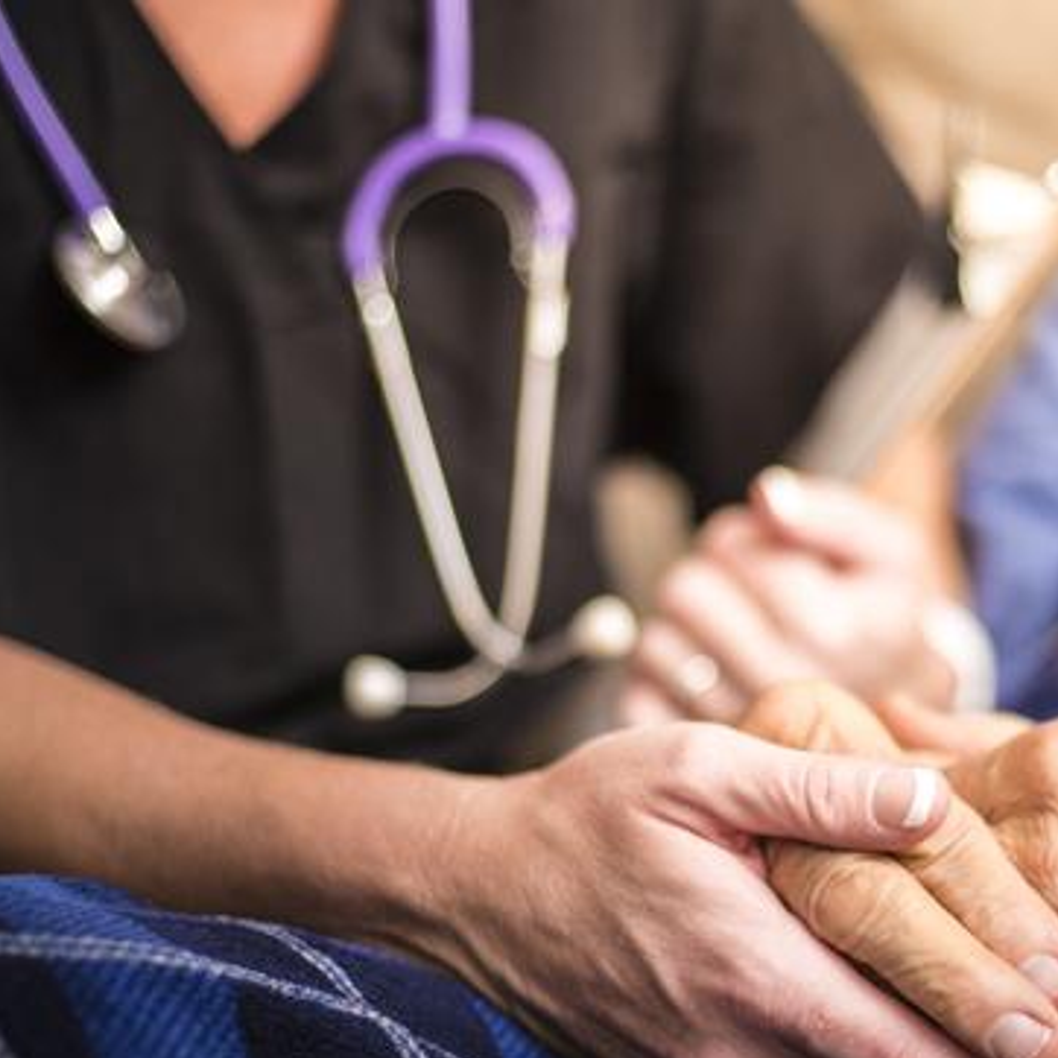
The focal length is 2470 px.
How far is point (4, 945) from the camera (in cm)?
57.4
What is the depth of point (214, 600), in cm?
84.9
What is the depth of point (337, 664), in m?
0.878
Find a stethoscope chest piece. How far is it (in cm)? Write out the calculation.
Pixel: (118, 284)
Opposite edges: (65, 226), (170, 343)
Apparent size = √((170 - 65)² + (343 - 226)²) = 157 px
Actual size ≈ 5.0 cm
Depth = focal length × actual size / apparent size = 2470 × 5.0 / 157 = 78.7 cm
